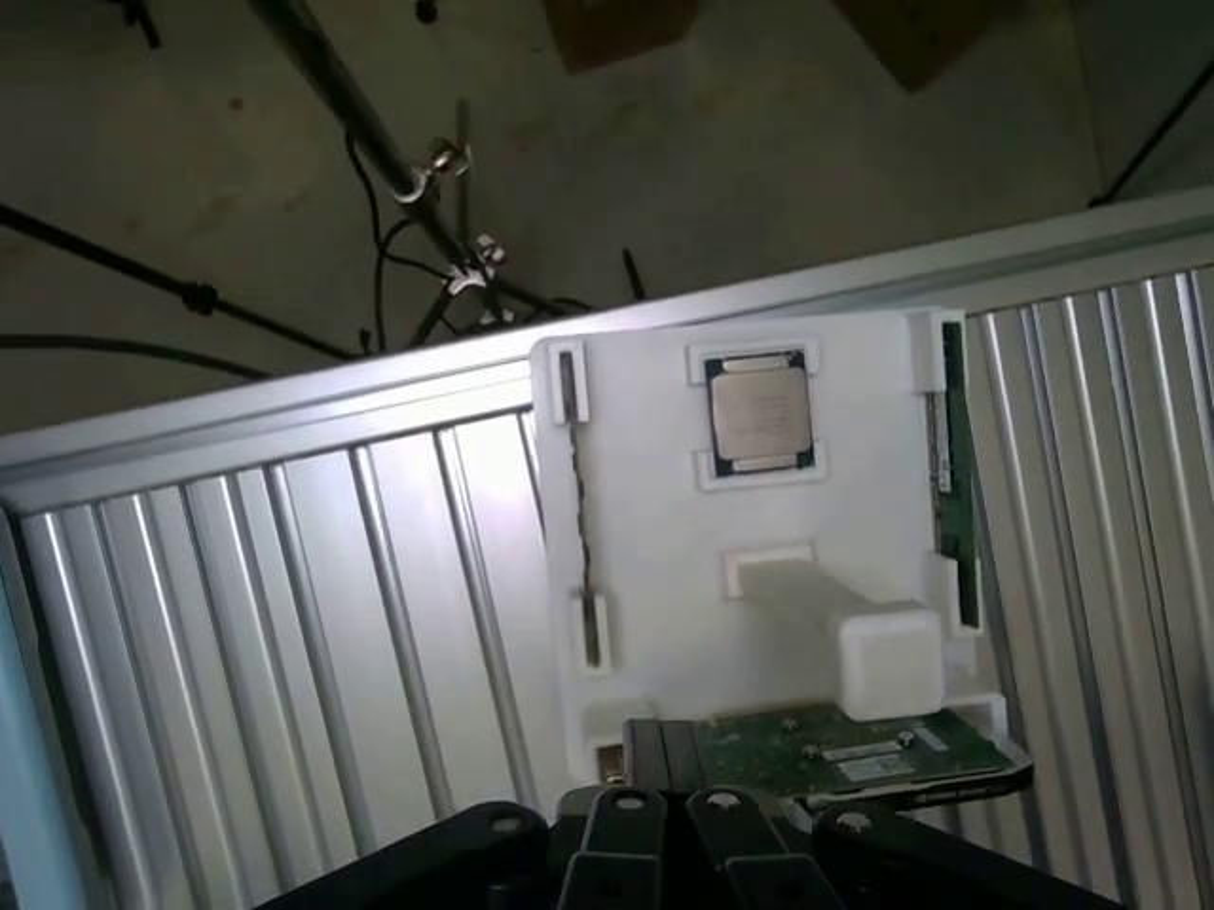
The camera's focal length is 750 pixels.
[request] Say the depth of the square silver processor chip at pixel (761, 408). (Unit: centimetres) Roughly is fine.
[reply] 33 cm from the camera.
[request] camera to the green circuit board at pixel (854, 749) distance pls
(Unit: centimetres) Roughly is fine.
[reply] 29 cm.
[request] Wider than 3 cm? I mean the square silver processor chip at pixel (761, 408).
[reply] Yes.
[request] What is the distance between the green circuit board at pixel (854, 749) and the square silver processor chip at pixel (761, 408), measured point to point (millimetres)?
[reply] That's roughly 145 mm.
